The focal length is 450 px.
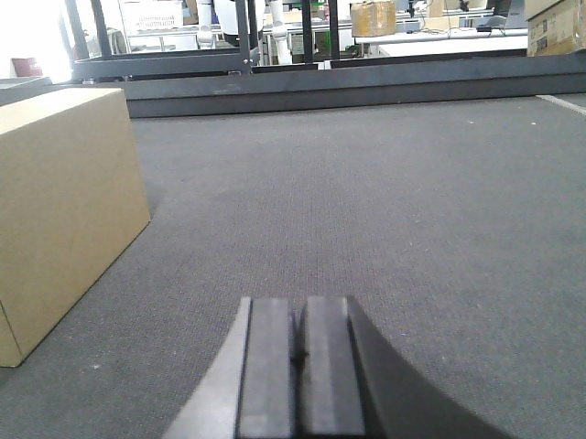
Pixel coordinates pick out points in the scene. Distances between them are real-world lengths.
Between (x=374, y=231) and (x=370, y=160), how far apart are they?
0.749ft

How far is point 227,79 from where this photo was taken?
100.9cm

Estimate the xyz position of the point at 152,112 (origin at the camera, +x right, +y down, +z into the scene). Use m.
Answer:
(-0.328, -0.217, 1.066)

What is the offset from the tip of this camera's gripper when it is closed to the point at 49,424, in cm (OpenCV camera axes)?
(-14.9, 10.5, 16.0)

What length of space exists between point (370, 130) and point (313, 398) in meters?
0.775

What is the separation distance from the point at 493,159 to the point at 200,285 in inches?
17.55

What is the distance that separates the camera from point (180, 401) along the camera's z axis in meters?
0.293

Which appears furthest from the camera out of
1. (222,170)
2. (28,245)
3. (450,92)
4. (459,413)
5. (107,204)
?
(450,92)

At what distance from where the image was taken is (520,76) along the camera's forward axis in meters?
0.932

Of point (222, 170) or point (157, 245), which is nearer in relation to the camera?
point (157, 245)

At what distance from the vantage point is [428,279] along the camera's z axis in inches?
15.02

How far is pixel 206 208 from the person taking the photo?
1.812ft

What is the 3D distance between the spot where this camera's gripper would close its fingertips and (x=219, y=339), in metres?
0.246

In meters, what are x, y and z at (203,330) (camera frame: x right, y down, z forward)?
(-0.067, 0.095, 0.342)

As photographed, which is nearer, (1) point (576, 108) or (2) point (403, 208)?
(2) point (403, 208)

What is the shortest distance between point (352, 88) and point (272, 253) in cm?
64.6

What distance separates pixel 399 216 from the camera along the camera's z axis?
1.618 feet

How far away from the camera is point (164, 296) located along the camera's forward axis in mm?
384

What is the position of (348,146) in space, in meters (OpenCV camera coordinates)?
(0.092, -0.095, 0.745)

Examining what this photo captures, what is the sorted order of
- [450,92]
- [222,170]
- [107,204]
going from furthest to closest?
1. [450,92]
2. [222,170]
3. [107,204]

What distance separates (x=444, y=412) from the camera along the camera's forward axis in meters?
0.077

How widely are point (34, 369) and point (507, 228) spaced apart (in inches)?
16.59

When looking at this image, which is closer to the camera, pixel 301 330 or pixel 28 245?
pixel 301 330

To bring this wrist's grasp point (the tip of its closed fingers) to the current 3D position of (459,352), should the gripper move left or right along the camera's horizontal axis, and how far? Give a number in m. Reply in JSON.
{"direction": "right", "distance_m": 0.110}

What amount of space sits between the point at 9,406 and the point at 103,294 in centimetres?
11.5

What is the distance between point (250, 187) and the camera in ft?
2.011

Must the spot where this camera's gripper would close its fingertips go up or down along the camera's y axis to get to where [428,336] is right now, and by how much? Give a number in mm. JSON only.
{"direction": "down", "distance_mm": 62}
